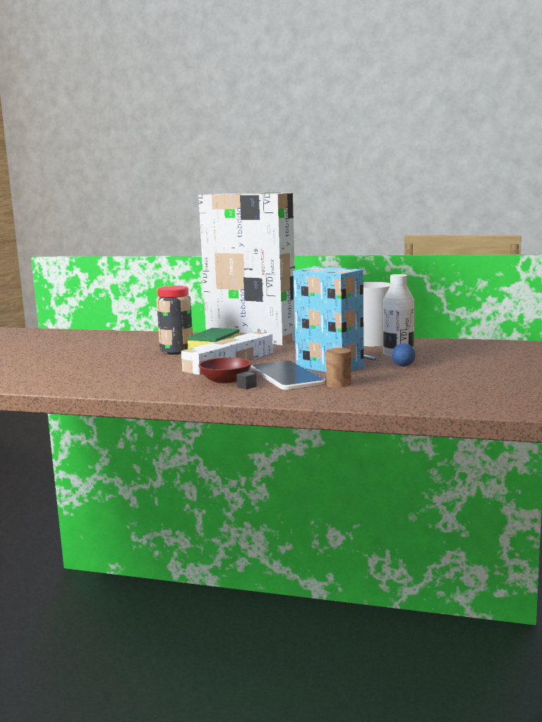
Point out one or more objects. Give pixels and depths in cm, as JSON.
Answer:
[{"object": "box", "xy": [249, 263], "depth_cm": 157.0}, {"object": "phone", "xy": [287, 375], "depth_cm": 131.1}]

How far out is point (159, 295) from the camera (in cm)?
150.6

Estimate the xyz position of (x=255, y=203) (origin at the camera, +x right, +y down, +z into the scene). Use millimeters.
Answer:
(-29, -301, 1532)

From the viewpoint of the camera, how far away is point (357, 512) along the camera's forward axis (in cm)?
203.4

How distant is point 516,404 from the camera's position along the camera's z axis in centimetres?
114.0

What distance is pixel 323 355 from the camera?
135.1 centimetres

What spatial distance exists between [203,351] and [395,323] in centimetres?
34.5

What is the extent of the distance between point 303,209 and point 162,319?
315.9 cm

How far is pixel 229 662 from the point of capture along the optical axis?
186.6 cm

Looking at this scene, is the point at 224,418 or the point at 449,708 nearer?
the point at 224,418

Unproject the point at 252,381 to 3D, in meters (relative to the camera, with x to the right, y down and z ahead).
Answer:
(-0.030, 0.033, 1.272)

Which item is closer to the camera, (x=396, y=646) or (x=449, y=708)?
(x=449, y=708)

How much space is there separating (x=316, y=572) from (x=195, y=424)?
503 mm

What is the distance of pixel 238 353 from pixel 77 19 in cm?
413.7

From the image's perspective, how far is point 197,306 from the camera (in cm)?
202.5

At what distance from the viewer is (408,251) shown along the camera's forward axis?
299.3 cm

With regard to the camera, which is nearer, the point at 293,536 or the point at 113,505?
the point at 293,536

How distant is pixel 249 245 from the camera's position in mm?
1561
